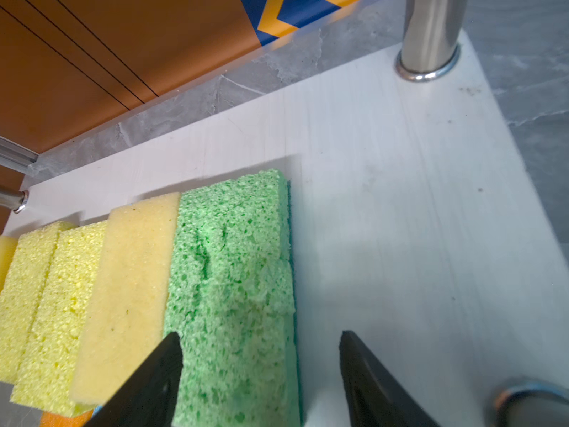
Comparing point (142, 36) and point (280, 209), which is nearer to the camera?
point (280, 209)

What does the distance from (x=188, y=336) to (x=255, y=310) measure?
0.040m

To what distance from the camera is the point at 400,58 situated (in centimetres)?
14.5

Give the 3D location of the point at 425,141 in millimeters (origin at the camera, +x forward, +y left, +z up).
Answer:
(128, -70, 34)

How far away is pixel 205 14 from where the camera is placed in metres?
0.289

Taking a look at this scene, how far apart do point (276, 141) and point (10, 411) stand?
0.447 m

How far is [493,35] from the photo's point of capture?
200mm

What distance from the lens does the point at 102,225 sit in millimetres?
179

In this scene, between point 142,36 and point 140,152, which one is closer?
point 140,152

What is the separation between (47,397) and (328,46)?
0.372 meters

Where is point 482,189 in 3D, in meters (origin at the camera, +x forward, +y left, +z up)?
(0.114, -0.085, 0.010)

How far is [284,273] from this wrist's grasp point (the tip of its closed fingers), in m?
0.032

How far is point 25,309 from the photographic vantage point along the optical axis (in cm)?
18.4

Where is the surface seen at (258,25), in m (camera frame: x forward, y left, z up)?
(0.309, 0.036, 0.233)

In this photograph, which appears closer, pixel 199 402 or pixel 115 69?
pixel 199 402

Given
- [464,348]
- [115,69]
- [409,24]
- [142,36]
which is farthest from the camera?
[115,69]

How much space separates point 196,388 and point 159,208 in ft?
0.328

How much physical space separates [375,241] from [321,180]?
0.043m

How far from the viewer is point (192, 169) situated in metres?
0.183

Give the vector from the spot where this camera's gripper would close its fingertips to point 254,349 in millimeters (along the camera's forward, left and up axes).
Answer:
(14, 3, -10)

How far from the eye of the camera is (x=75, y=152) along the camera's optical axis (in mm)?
402

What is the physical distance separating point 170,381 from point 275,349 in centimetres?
4.3

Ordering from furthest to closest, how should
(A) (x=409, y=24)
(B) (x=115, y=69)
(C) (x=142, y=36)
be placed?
(B) (x=115, y=69) > (C) (x=142, y=36) > (A) (x=409, y=24)

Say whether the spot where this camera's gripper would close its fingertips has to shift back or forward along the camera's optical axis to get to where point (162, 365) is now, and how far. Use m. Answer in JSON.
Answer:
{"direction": "back", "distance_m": 0.019}

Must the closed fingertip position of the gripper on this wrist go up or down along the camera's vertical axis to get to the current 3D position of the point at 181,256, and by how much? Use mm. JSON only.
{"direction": "up", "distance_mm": 24}

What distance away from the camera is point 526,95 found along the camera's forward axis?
18.0 centimetres

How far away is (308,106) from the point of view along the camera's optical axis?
0.161 m
